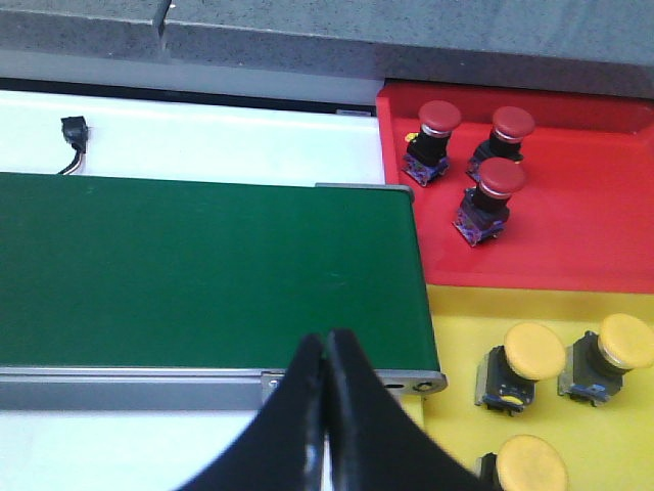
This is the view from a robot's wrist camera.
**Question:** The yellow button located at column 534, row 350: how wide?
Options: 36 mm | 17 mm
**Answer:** 36 mm

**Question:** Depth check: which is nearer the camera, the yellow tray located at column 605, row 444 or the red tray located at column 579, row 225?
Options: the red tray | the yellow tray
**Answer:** the yellow tray

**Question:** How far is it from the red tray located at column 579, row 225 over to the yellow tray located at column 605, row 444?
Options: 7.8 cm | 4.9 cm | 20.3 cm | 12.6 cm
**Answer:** 20.3 cm

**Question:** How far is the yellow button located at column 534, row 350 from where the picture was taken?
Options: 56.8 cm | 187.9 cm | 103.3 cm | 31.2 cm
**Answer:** 31.2 cm

